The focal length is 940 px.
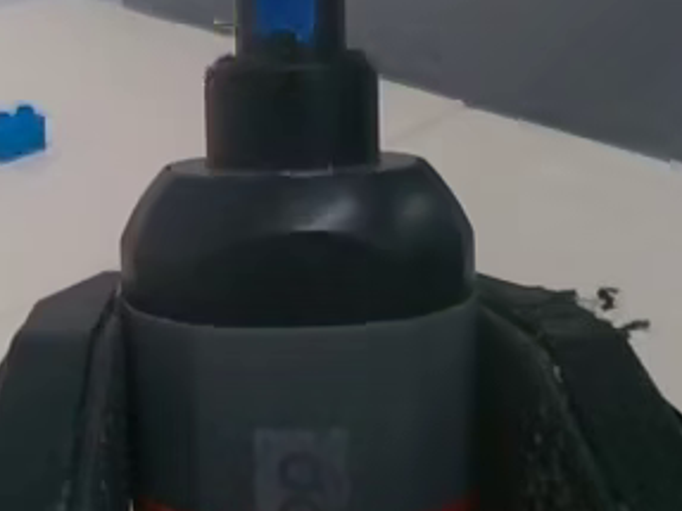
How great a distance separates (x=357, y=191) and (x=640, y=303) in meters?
0.345

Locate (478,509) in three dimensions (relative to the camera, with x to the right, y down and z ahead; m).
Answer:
(0.012, 0.023, 0.087)

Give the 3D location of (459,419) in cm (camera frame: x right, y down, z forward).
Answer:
(1.0, 1.4, 8.2)

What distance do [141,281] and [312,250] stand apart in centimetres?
1.7

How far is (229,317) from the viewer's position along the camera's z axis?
76 millimetres

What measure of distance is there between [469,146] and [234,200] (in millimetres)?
494

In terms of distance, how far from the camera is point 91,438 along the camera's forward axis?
0.225ft

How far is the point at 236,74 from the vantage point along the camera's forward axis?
79mm

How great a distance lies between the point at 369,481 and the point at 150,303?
0.077 feet

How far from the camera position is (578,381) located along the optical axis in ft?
0.242

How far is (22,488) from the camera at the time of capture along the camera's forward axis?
63 mm

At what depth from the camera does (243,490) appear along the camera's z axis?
79 mm

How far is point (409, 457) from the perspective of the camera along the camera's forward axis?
7.9 cm

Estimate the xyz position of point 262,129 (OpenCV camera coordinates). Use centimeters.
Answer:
(-0.7, -1.1, 8.0)

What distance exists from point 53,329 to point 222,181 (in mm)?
19

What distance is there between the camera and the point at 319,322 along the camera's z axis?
0.075 m

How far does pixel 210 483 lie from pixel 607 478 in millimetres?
32

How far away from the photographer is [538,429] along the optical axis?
7.5 cm
